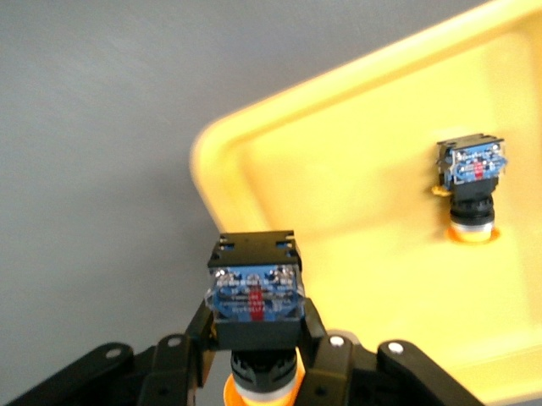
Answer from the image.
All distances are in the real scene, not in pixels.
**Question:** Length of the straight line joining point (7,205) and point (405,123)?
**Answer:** roughly 0.34 m

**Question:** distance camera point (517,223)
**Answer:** roughly 0.27 m

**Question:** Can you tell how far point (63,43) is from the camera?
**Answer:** roughly 0.23 m

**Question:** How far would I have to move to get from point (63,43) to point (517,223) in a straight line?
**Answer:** roughly 0.38 m

